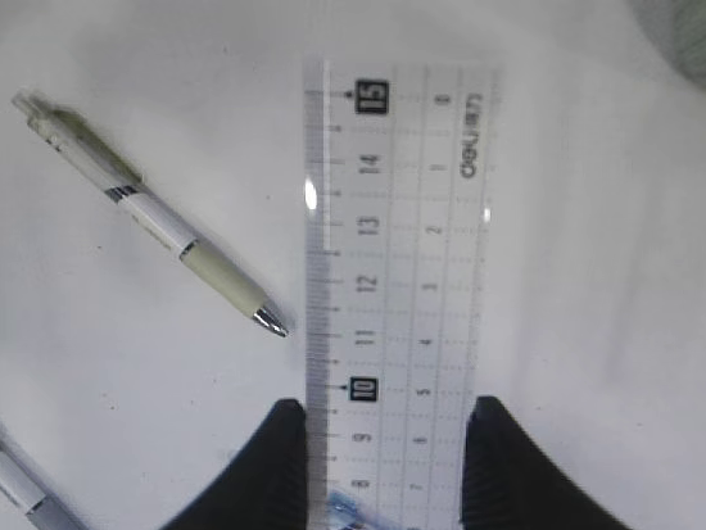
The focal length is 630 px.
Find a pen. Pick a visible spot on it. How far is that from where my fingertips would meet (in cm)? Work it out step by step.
Where the fingertips would meet: at (382, 415), depth ≈ 12.1 cm
Pen: at (59, 127), depth ≈ 26.3 cm
Ahead = object depth − fingertip depth = 26.3 − 12.1 = 14.2 cm
Right of the fingertips ≈ -13.5 cm
Down from the fingertips ≈ -9.0 cm
Distance = √(ahead² + right² + down²) = √(14.2² + (-13.5)² + (-9.0)²) = 21.6 cm
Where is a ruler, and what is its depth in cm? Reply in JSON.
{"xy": [399, 134], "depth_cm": 9.3}
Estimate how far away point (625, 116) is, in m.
0.251
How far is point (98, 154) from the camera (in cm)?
26.4
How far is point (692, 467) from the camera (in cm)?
27.0
